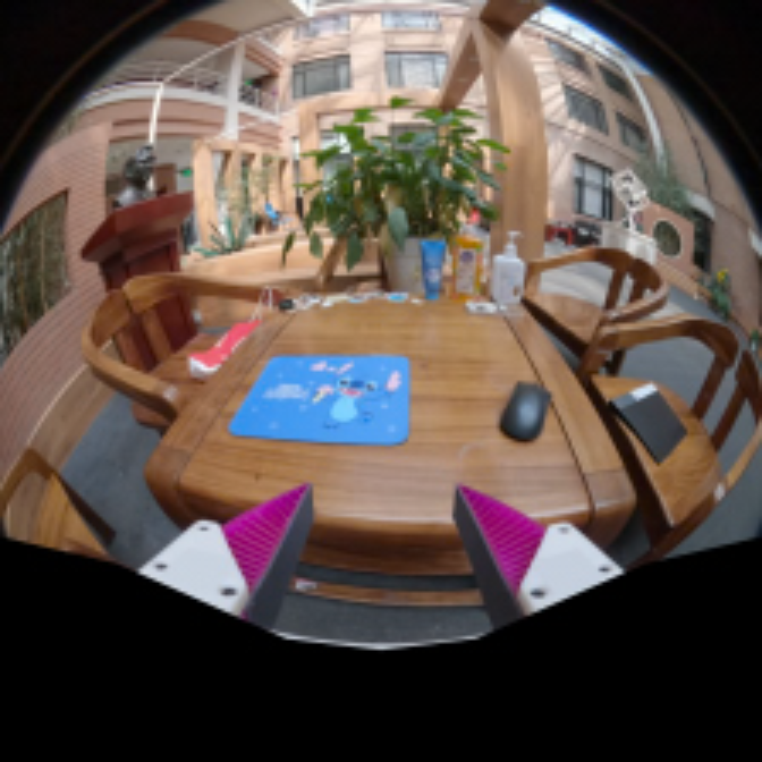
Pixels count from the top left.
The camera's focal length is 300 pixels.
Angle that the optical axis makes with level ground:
36 degrees
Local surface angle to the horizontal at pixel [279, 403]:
0 degrees
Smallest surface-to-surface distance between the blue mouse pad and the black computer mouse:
0.128 m
